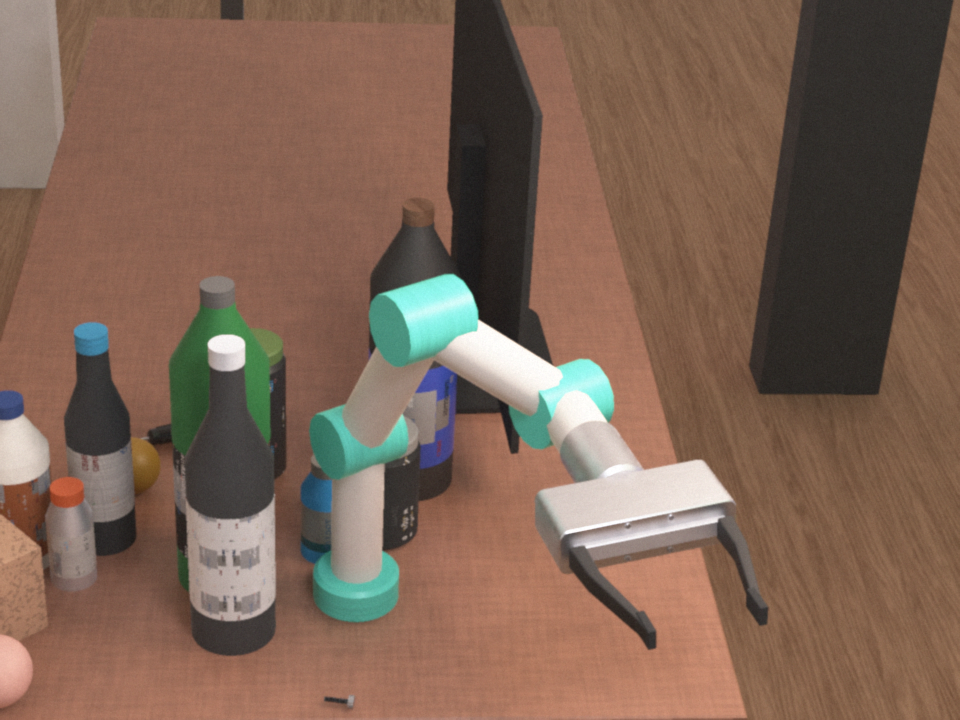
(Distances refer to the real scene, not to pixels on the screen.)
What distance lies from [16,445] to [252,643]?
0.278 m

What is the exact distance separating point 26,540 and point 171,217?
2.657 ft

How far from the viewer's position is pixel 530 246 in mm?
1702

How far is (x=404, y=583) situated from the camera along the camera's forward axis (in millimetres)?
1755

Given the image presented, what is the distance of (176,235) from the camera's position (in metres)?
2.328

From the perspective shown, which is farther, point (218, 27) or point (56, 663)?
point (218, 27)

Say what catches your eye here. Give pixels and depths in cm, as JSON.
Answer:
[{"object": "bottle", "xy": [230, 515], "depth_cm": 157.4}]

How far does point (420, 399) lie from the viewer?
180.5cm

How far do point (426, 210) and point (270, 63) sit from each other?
45.57 inches

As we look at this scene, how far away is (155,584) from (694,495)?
1.917 ft

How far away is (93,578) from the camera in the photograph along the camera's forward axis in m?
1.729

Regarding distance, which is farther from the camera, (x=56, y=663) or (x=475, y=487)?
(x=475, y=487)

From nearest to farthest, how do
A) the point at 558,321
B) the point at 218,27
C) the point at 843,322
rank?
the point at 558,321, the point at 218,27, the point at 843,322

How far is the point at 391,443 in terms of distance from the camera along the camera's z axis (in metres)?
1.625

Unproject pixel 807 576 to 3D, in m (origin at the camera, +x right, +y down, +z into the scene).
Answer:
(0.504, 0.333, 2.861)

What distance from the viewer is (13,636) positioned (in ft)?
5.411

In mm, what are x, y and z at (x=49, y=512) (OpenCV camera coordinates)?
(-391, 139, 1689)

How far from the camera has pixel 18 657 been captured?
61.46 inches
